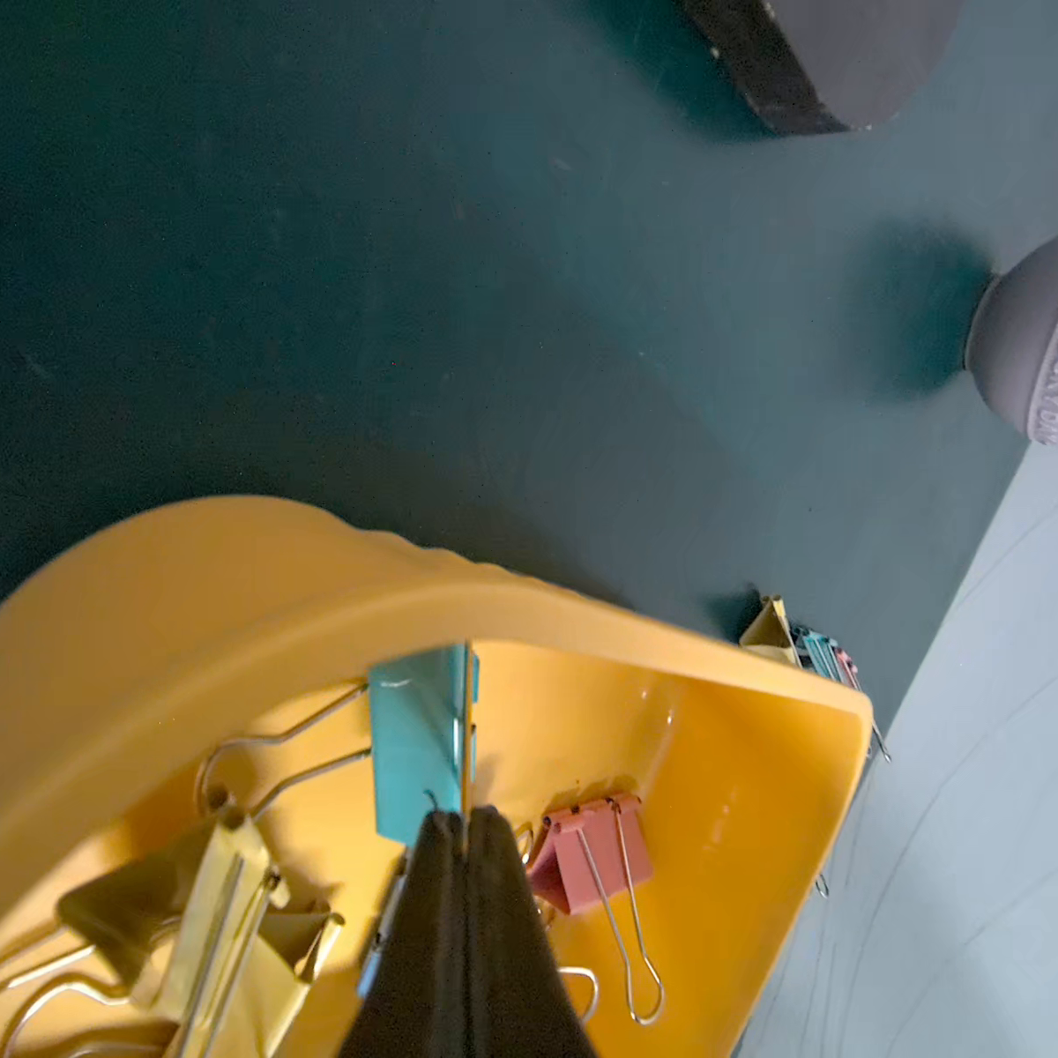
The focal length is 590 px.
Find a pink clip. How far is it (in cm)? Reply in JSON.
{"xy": [562, 879], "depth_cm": 19.7}
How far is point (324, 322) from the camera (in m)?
0.105
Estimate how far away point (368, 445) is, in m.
0.118
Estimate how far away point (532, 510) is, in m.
0.153
